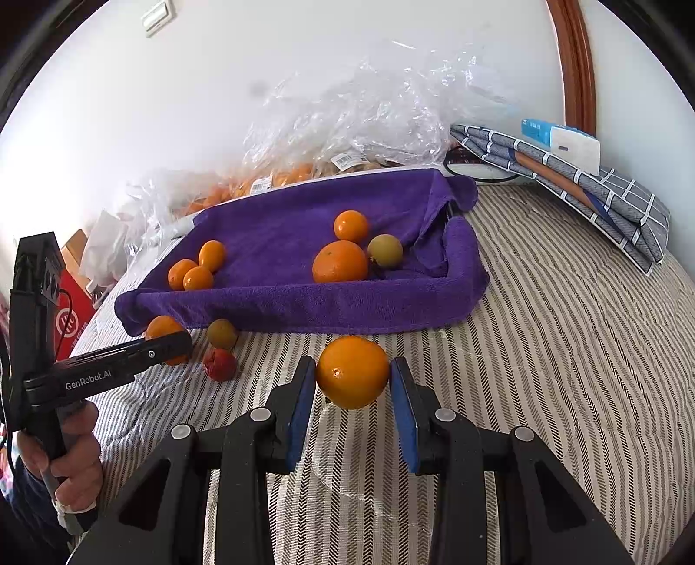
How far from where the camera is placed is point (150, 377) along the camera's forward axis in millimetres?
186

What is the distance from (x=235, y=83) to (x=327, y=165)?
0.915 feet

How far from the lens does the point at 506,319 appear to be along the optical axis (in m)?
0.156

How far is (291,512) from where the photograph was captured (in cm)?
9.8

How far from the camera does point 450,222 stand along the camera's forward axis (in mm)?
189

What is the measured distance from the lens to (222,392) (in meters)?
0.163

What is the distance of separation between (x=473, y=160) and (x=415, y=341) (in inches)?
11.75

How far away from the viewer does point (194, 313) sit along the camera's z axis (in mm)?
206

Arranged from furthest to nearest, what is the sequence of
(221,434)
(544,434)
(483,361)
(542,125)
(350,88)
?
(350,88), (542,125), (483,361), (544,434), (221,434)

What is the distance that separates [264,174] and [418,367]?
1.418ft

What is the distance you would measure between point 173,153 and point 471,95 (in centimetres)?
60.7

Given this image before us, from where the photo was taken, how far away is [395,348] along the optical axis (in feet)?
0.530

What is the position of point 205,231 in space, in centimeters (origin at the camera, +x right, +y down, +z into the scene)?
(-20.7, -9.0, 33.3)

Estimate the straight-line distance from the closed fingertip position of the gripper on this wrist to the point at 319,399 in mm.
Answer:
36

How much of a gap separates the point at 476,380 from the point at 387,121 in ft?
1.243

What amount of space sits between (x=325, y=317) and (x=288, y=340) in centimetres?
3.7

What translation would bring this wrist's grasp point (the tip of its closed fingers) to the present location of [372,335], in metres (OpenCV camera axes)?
(0.013, -0.010, 0.043)

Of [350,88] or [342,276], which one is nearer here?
[342,276]

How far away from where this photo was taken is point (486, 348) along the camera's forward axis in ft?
0.477

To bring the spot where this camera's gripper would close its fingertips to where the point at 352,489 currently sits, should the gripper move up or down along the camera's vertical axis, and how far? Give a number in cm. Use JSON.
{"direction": "down", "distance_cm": 5.7}

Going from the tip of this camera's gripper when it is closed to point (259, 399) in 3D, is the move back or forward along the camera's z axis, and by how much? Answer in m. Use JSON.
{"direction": "forward", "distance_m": 0.026}

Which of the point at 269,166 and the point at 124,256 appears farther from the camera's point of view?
the point at 124,256

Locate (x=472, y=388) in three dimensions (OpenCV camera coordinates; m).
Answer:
(0.067, 0.052, 0.130)

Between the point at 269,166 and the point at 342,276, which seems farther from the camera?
the point at 269,166

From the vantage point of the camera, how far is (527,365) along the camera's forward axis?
128 mm

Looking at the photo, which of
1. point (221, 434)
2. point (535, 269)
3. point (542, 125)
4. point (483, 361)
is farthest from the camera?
point (542, 125)

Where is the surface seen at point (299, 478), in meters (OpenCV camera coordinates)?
(-0.027, 0.094, 0.112)
